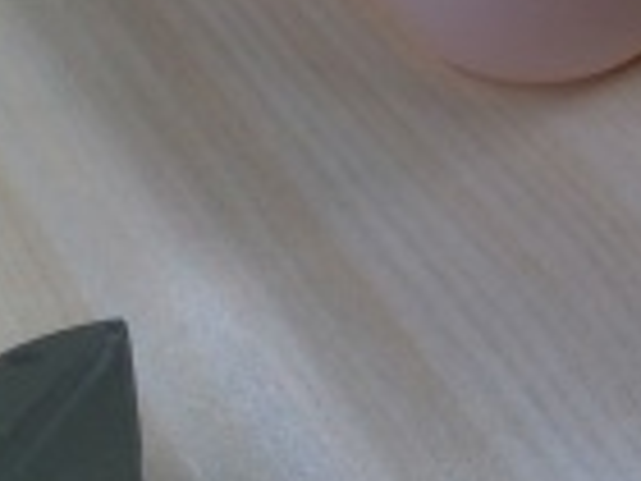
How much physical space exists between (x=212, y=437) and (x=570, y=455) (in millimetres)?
37

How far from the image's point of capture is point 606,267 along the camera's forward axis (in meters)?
0.110

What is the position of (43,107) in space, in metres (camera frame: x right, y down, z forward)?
(-0.035, -0.017, 0.134)

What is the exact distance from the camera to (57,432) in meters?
0.075

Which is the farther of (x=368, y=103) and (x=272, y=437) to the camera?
(x=368, y=103)

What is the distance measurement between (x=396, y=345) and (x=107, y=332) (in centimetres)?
3.4

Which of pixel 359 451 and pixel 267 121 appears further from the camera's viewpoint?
pixel 267 121

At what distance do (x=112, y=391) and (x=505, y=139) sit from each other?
60 millimetres

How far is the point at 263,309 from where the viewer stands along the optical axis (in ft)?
0.372

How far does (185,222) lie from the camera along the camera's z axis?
12.2 cm

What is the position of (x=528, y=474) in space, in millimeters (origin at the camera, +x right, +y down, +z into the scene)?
(21, 24, 98)

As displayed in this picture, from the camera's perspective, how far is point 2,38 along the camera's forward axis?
0.142 meters

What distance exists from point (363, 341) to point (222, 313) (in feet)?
0.054

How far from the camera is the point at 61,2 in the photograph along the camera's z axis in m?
0.144

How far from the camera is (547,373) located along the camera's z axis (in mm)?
104

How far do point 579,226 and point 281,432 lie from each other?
0.041 meters

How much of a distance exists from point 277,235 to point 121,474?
0.134ft

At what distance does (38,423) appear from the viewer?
0.243 feet

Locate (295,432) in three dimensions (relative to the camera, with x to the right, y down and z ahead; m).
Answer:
(-0.002, 0.020, 0.105)

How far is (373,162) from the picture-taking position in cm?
12.2
